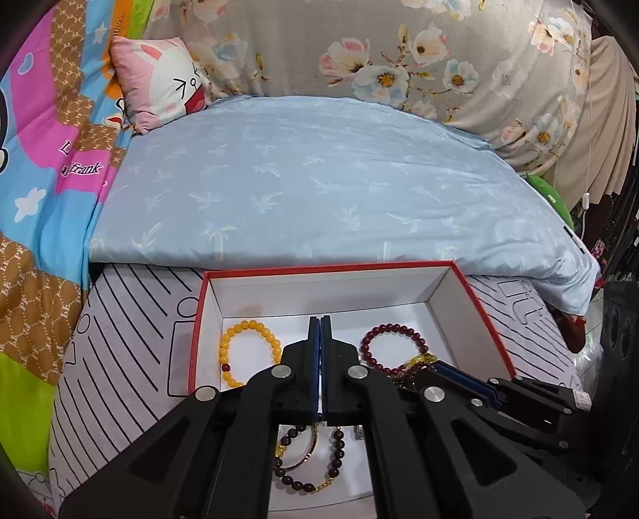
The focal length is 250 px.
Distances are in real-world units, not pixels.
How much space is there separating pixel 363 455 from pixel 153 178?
0.446 meters

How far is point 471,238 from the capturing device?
1.014 ft

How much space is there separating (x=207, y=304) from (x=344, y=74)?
93.2 cm

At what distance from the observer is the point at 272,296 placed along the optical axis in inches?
8.05

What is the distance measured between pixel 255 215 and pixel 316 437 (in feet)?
0.773

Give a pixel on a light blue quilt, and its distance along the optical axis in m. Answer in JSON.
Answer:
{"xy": [319, 187], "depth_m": 0.340}

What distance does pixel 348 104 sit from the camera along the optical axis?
778 mm

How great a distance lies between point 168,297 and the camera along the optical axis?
22.0 cm

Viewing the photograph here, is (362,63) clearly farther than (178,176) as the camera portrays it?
Yes

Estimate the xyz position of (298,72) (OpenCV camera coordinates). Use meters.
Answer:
(-0.078, -0.690, 0.712)

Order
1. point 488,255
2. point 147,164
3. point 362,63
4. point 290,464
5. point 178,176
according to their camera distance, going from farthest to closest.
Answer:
point 362,63, point 147,164, point 178,176, point 488,255, point 290,464

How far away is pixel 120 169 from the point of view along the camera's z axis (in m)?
0.332

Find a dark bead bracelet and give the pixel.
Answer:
[307, 484]

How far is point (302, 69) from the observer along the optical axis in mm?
702

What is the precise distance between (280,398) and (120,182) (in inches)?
17.22

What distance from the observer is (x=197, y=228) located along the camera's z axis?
0.247 m

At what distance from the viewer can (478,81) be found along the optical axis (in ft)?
2.145

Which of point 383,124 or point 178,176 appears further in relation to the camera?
point 383,124

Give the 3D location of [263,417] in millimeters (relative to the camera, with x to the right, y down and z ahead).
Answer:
(-15, 44, 56)
